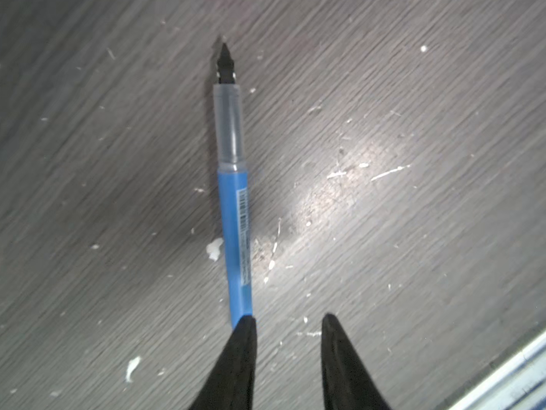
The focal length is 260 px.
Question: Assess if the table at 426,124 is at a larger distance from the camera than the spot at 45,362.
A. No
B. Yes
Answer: A

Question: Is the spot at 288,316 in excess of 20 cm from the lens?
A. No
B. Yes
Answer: A

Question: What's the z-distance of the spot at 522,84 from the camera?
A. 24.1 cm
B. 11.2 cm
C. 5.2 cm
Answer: B

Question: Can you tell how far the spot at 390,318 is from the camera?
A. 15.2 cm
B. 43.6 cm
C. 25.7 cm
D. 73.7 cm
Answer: A

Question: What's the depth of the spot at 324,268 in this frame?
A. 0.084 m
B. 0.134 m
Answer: B

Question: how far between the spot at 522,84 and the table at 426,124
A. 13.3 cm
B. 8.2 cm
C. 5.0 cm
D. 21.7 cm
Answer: C

